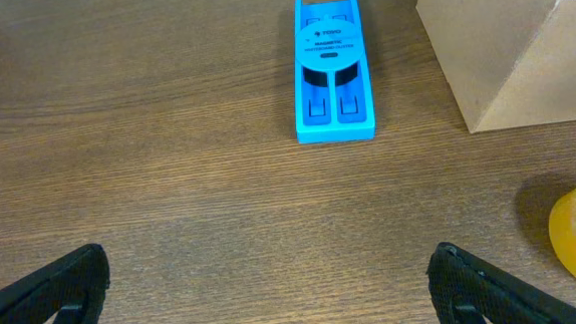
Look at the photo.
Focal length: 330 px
To grasp the blue magnetic whiteboard duster @ (334, 97), what opening width is needed (inches)? Round it.
2 inches.

What's the range from the camera to the blue magnetic whiteboard duster @ (334, 97) (inches)? Round it.
9 inches.

